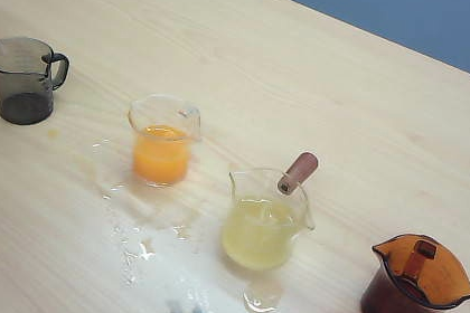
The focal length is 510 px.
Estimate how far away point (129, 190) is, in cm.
43.9
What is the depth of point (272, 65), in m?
0.626
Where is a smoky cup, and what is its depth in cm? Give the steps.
Pixel: (22, 82)
Opposite edges: (25, 37), (25, 124)
Size in the image = 124 - 37 = 87 px
Physical size ≈ 8.2 cm
Distance = focal length · physical size / size in the image = 510 · 8.2 / 87 = 48.1 cm
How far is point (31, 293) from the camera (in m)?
0.356
